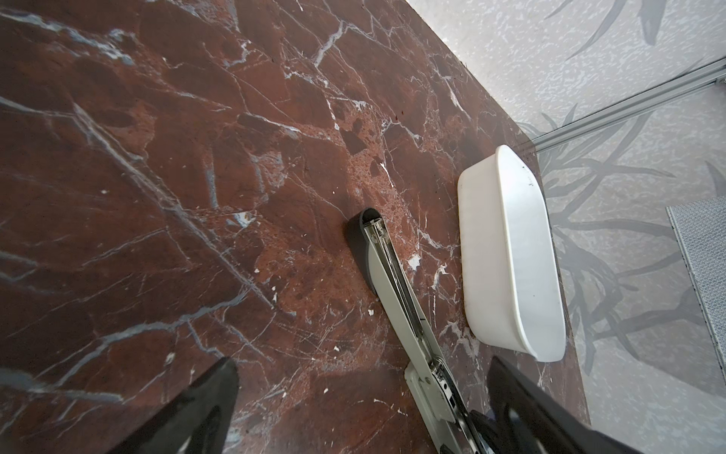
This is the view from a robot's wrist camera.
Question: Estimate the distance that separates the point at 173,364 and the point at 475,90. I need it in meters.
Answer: about 0.577 m

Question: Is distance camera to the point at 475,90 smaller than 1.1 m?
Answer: yes

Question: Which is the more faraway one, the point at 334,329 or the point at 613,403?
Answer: the point at 613,403

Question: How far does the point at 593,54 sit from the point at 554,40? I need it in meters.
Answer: about 0.105 m

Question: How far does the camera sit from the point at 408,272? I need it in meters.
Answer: about 0.262 m

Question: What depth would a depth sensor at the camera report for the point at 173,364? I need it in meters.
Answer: about 0.130 m

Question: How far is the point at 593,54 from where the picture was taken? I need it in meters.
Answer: about 0.519 m

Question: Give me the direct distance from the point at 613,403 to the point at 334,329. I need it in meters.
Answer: about 0.761 m

